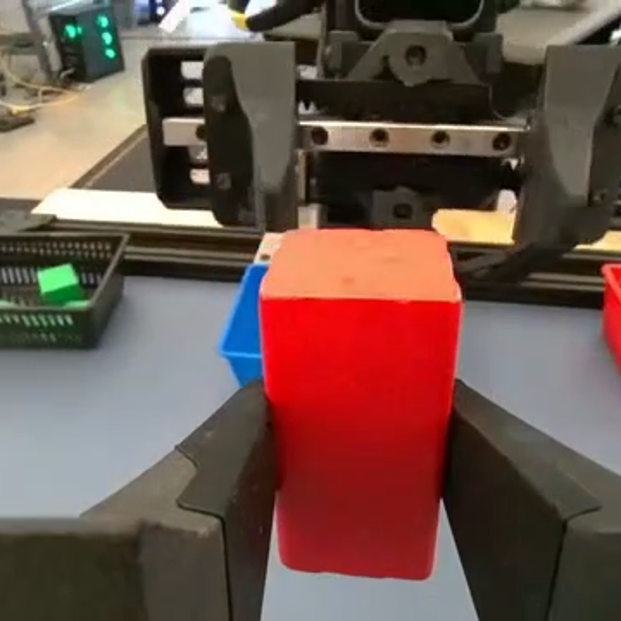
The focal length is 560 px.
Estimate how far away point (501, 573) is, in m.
0.076
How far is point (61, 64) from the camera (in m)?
4.375
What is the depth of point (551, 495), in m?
0.063
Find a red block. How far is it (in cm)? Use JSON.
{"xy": [359, 309], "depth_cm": 8.2}
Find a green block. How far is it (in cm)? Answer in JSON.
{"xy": [61, 285], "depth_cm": 47.0}
